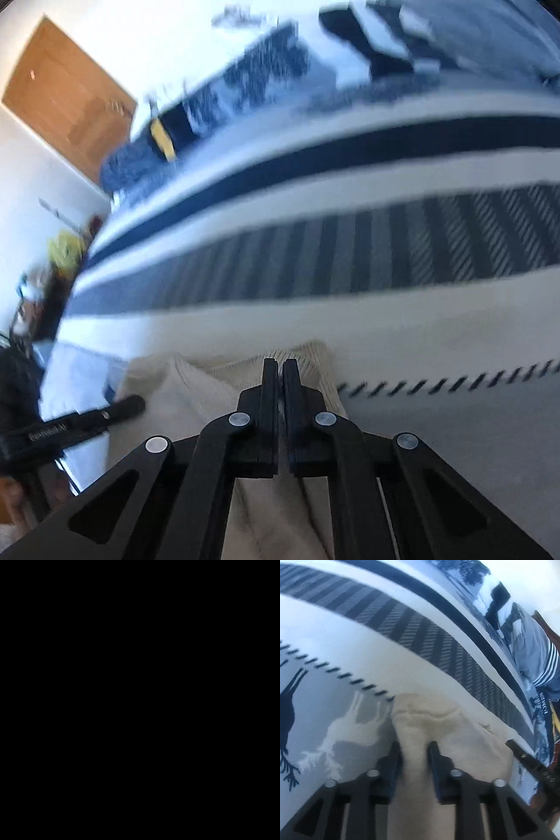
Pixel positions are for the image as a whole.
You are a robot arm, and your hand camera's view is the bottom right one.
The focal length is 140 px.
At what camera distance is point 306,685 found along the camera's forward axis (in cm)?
9.8

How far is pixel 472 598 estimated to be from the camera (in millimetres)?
500

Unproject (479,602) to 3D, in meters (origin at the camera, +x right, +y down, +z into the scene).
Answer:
(0.278, -0.454, 0.511)

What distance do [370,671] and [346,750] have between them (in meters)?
0.080

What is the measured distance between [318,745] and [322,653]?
8.7 centimetres

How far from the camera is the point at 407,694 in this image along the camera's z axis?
5.77 inches

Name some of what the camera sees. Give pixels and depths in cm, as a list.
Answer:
- cream knitted garment (441, 719): 14.2 cm
- bed cover (329, 640): 12.0 cm

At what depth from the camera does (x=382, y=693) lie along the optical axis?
0.142 meters

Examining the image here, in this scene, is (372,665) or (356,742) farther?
(372,665)

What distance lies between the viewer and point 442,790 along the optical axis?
66mm

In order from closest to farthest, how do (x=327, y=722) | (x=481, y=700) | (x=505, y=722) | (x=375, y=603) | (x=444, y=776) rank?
(x=444, y=776) → (x=327, y=722) → (x=375, y=603) → (x=481, y=700) → (x=505, y=722)

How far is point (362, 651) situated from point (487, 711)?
252 millimetres

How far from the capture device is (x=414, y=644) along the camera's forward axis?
192 mm

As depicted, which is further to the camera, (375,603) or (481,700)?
(481,700)

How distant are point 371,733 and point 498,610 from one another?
0.738 metres

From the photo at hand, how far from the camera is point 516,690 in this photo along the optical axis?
0.497 m

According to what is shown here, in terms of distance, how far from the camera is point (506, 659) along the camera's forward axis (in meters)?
0.511

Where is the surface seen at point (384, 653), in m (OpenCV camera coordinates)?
(-0.040, -0.055, 0.158)
